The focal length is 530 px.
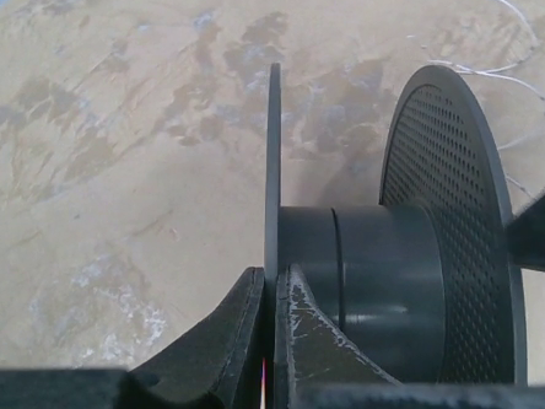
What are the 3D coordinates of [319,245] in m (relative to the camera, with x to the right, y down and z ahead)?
(0.017, 0.014, 0.185)

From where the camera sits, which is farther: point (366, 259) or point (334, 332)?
point (366, 259)

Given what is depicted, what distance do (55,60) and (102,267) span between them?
0.170 metres

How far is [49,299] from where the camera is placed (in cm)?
36.8

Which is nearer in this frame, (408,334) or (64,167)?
(408,334)

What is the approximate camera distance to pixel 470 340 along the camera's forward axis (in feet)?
0.515

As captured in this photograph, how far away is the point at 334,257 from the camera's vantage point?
0.602 ft

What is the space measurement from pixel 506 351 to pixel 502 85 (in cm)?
27.8

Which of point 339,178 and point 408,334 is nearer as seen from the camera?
point 408,334

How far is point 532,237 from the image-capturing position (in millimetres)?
123

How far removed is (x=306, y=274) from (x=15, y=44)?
0.359 metres

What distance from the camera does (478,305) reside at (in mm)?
153

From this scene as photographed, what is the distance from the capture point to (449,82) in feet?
0.600

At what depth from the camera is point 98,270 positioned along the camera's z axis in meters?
0.368

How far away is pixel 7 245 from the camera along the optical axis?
1.252 ft

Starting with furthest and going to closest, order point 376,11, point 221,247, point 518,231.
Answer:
1. point 376,11
2. point 221,247
3. point 518,231

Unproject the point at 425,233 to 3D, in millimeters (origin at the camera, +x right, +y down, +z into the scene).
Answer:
(56, 11, 188)

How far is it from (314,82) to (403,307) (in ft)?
0.786

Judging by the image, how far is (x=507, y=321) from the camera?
0.135 m

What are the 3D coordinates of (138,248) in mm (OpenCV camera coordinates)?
(-91, 30, 368)

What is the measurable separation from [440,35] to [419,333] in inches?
10.75

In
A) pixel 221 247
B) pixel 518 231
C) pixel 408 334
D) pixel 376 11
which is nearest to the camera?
pixel 518 231

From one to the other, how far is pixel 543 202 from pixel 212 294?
259 millimetres
